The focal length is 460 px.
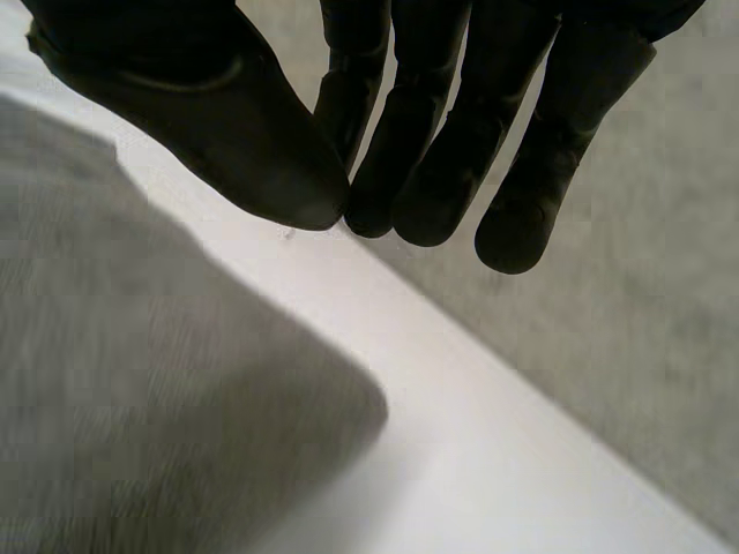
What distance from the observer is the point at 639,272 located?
478mm

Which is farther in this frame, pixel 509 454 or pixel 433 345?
pixel 433 345

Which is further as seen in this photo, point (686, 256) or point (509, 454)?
point (686, 256)

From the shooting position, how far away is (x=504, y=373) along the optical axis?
20.27 inches

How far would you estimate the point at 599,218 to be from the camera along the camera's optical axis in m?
0.49

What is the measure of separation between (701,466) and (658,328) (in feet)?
0.48

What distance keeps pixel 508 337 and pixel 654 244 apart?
183 mm

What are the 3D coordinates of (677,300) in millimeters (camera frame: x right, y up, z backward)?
(321, -28, -464)

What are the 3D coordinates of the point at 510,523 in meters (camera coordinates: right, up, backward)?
(0.094, -0.161, -0.291)

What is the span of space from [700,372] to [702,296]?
0.256ft

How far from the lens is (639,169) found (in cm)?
47.1

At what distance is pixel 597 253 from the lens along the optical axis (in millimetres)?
494

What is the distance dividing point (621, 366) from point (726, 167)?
22.3 cm

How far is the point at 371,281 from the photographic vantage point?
0.53 metres

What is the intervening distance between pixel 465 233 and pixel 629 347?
8.62 inches

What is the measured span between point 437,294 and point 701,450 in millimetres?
319

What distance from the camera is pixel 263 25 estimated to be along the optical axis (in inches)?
26.41

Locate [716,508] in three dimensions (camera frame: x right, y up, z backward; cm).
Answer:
(35.7, -24.0, -46.0)

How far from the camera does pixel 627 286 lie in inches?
19.03

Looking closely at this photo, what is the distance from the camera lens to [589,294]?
0.50m
